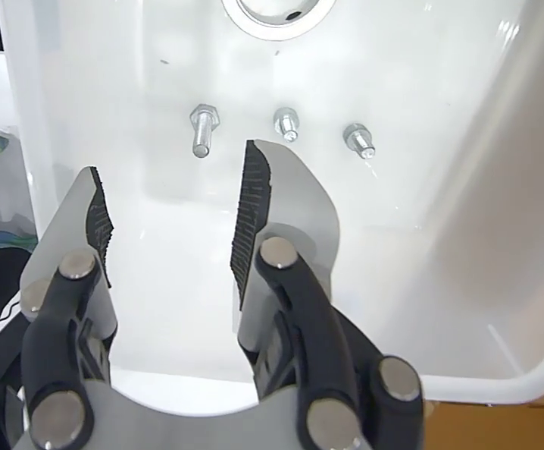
Give me the range from the camera to the spot at [82, 113]. -> 17.3 cm.
Which one is more in the foreground, the spot at [181, 255] or the spot at [433, 426]? -> The spot at [181, 255].
Distance from camera: which is greater, the spot at [42, 39] or the spot at [501, 331]? -> The spot at [501, 331].
What depth does the camera see the spot at [311, 31] at? -> 16.1 cm.
From where this photo was taken, how far away is the spot at [389, 35]? -> 16.6 cm.
Straight-line distance, the spot at [311, 31] to the spot at [181, 255]? -> 15.8 cm.
In the actual world, the spot at [501, 331] is how far from the spot at [389, 35]? -> 14.0 cm.
